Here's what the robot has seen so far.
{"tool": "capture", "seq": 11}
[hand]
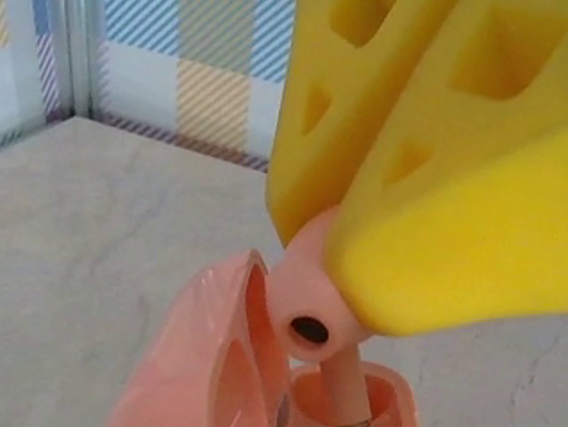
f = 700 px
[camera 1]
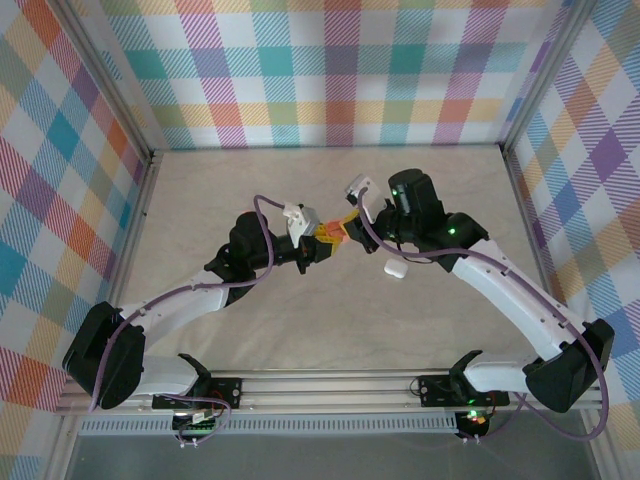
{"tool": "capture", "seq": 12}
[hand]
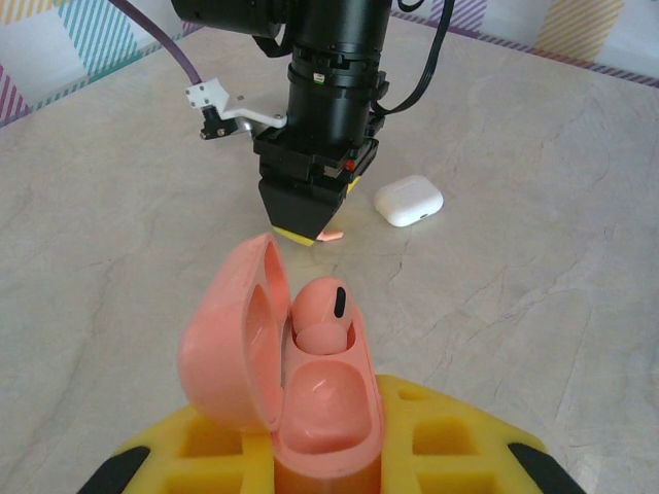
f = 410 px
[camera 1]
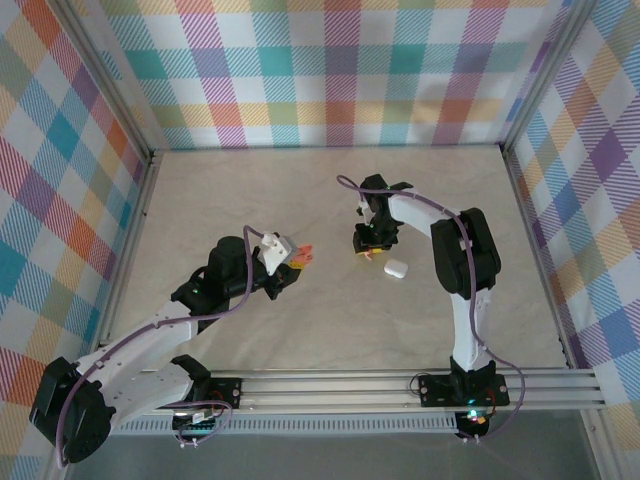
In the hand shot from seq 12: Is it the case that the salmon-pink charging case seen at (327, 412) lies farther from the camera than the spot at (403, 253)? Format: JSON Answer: {"estimate": false}
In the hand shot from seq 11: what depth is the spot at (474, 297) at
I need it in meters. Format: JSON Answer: {"estimate_m": 0.076}
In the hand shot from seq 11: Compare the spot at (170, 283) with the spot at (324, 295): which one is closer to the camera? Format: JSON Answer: {"estimate": "spot at (324, 295)"}
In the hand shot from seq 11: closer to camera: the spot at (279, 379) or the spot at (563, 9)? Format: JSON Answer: {"estimate": "spot at (563, 9)"}
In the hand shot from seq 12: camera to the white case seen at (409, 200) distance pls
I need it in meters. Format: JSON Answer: {"estimate_m": 0.359}
